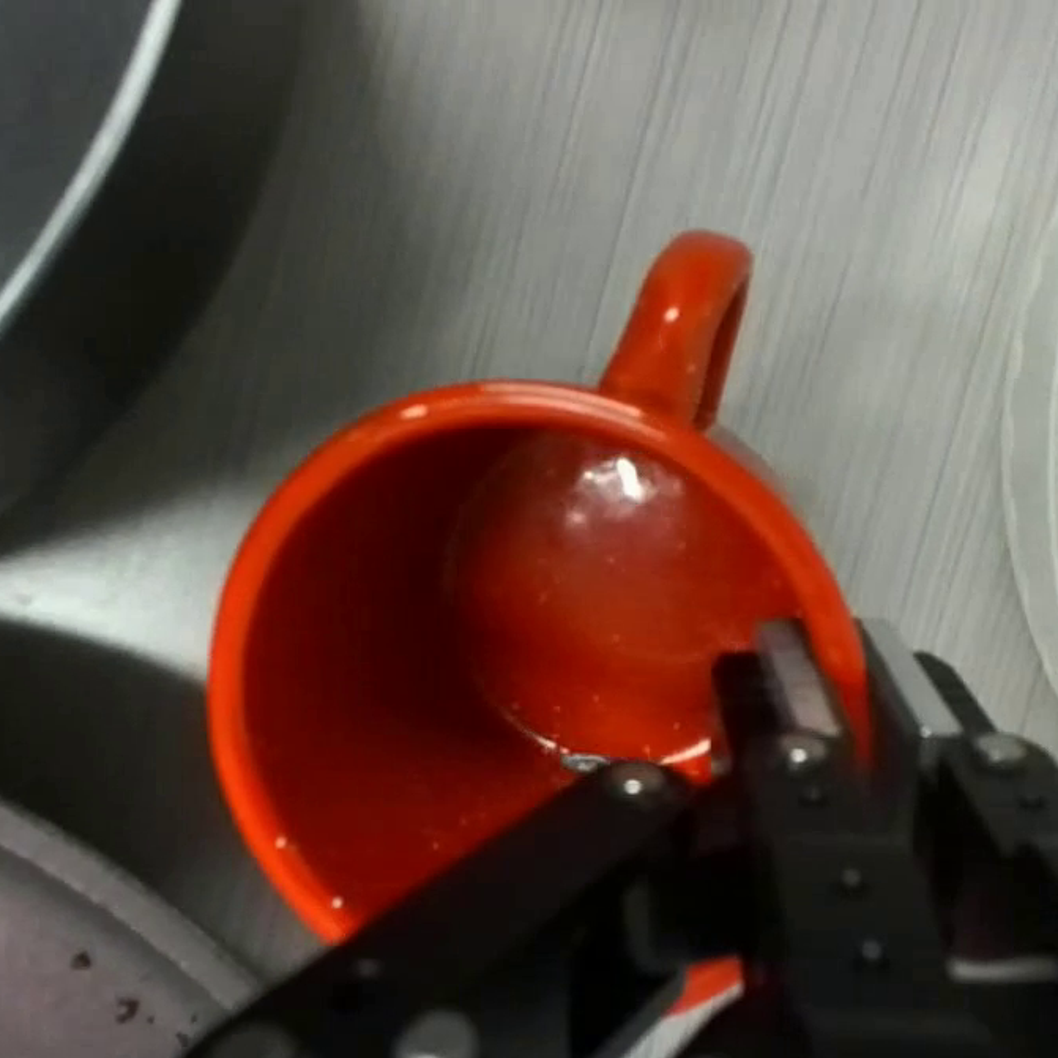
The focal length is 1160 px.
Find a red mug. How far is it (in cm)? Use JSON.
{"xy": [508, 565], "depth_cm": 20.5}
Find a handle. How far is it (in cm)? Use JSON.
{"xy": [669, 360], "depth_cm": 15.8}
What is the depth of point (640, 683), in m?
0.21
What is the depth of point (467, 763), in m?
0.21
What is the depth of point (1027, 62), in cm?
22.9
